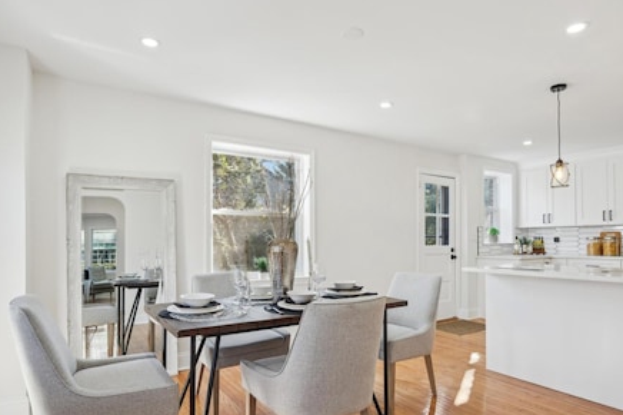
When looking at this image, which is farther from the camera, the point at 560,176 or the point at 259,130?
the point at 259,130

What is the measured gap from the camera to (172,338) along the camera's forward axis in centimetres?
352

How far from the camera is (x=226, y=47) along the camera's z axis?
9.08 feet

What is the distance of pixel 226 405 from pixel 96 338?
1265 mm

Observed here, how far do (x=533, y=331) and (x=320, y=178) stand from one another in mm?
2515

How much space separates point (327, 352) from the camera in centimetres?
166

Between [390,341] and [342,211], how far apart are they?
232cm

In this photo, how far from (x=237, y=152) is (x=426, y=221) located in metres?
2.89

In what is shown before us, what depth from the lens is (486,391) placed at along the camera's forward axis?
2.99 meters

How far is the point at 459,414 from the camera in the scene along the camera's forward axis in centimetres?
259

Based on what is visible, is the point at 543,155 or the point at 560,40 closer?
the point at 560,40

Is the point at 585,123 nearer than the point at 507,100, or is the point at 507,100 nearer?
the point at 507,100

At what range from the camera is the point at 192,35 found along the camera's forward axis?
2.61m

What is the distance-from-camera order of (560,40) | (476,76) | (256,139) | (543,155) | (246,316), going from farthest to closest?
(543,155), (256,139), (476,76), (560,40), (246,316)

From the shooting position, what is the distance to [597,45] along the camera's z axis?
9.05 ft

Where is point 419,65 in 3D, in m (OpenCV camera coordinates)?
(0.77, -1.01, 3.07)

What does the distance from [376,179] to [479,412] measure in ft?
9.80

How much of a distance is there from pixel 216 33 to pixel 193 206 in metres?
1.62

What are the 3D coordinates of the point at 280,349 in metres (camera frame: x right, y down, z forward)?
(-0.21, 0.94, 2.62)

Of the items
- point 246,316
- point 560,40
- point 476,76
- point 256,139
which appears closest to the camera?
point 246,316

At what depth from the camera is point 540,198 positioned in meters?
6.36

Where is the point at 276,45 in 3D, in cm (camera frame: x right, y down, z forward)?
(-23, -103, 273)

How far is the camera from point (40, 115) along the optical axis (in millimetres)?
3151
